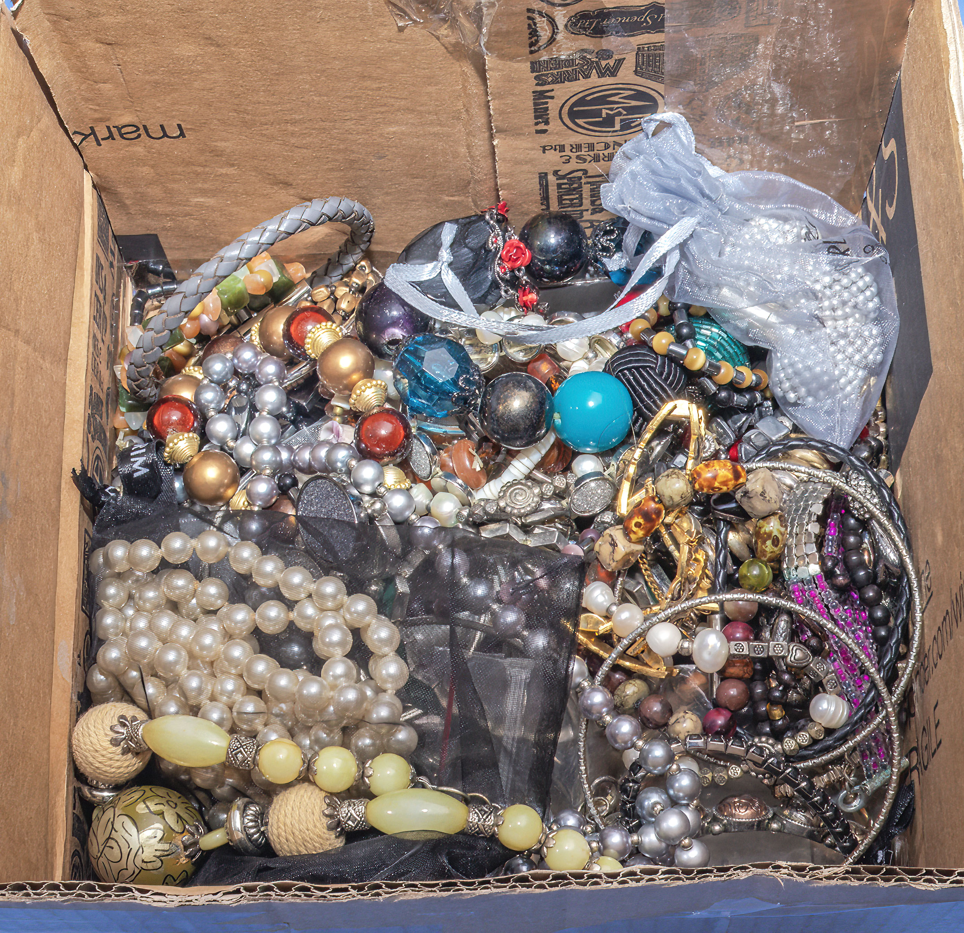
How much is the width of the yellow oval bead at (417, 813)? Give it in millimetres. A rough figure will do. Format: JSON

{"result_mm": 13}

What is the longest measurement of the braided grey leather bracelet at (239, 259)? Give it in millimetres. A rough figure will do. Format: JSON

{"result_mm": 91}

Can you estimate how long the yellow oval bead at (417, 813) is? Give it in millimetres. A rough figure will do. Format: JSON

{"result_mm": 26}

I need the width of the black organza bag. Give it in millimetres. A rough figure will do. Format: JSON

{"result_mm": 127}

